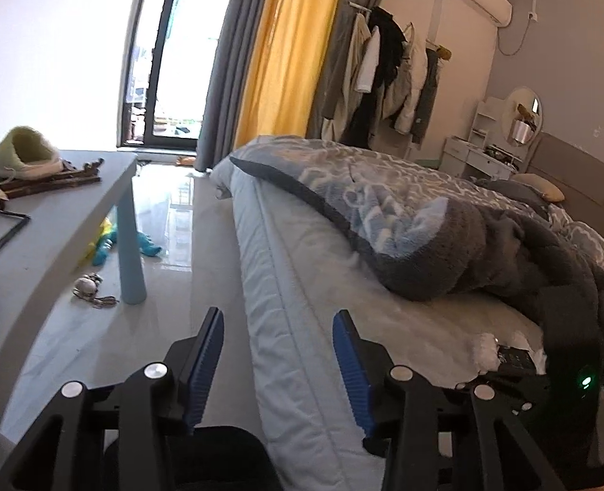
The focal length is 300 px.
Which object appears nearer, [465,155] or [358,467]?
[358,467]

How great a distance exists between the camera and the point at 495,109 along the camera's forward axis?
198.7cm

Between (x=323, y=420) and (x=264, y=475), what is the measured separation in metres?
0.135

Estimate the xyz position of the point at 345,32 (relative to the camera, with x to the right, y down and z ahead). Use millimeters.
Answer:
(287, -1260, 1403)

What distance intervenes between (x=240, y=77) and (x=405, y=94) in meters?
1.103

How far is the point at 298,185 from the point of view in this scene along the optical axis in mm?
605

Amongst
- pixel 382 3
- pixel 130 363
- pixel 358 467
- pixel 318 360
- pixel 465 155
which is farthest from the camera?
pixel 465 155

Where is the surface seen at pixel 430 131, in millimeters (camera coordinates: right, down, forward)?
(1099, -946, 2191)

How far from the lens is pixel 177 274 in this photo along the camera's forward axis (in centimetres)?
95.5

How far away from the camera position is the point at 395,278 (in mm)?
381

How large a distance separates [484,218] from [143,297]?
0.920 meters

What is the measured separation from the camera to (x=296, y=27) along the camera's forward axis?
144.6 cm

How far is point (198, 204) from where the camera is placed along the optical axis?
1438mm

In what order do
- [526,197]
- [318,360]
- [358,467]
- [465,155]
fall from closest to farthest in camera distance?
1. [358,467]
2. [318,360]
3. [526,197]
4. [465,155]

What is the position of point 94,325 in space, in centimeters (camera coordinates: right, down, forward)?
(-58.3, 23.3, 66.0)

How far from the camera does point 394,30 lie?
1.411m

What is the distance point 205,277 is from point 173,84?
1606 millimetres

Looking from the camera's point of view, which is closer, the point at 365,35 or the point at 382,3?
the point at 365,35

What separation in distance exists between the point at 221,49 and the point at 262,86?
1.154 feet

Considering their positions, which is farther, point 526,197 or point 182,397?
point 526,197

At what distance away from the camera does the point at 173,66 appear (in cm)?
167.3

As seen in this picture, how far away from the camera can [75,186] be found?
0.410m

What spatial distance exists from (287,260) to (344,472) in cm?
32.3
